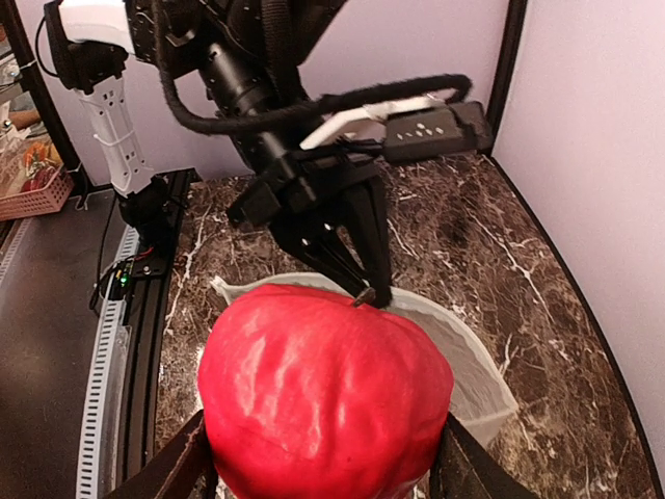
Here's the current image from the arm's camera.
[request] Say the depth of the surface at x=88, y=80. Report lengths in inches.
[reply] around 13.5 in
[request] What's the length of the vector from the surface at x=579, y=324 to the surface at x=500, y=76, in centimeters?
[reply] around 56.0 cm
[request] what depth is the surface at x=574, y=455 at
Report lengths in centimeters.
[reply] around 35.1 cm
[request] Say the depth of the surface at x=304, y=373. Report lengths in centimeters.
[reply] around 7.3 cm
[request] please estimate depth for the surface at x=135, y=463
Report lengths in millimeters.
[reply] around 374 mm
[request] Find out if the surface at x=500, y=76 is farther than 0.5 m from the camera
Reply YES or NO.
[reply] YES
